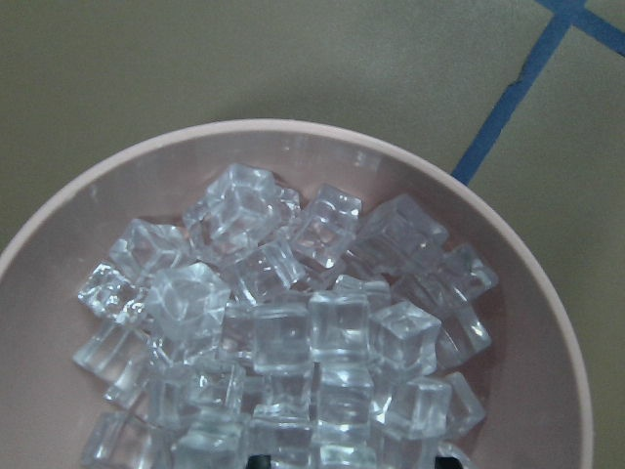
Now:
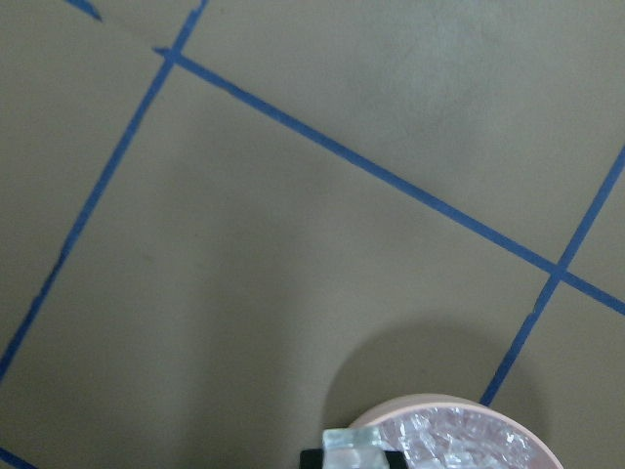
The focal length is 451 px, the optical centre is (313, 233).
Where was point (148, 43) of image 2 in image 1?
out of view
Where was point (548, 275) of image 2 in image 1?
[550, 11]
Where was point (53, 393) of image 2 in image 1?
out of view
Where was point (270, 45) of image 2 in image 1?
out of view
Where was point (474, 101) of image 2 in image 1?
out of view
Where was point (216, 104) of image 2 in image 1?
out of view
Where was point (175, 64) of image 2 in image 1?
out of view
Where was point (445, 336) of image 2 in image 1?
[357, 116]
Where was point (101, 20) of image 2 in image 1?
out of view
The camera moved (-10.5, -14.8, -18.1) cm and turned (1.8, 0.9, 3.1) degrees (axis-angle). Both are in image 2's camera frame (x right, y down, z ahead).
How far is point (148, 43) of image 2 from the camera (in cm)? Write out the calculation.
Match in image 1: out of view, so can't triangulate
Estimated depth ≈ 41.2 cm
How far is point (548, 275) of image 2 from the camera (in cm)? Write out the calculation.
Match in image 1: (550, 11)
Lens distortion: small
Corrected for the turn = (550, 11) rotated by (-1.8, -0.9, -3.1) degrees = (526, 18)
Parallax in y = 18 - 275 = -257 px
Pixels from centre = 18 - 233 = -215 px
Depth = (focal length * move down - pixels from centre * move ahead) / parallax = (451 * (-14.8) - (-215) * (-18.1)) / (-257) = (-6674.8 - 3891.5) / (-257) = -10566.3 / (-257) = 41.1 cm
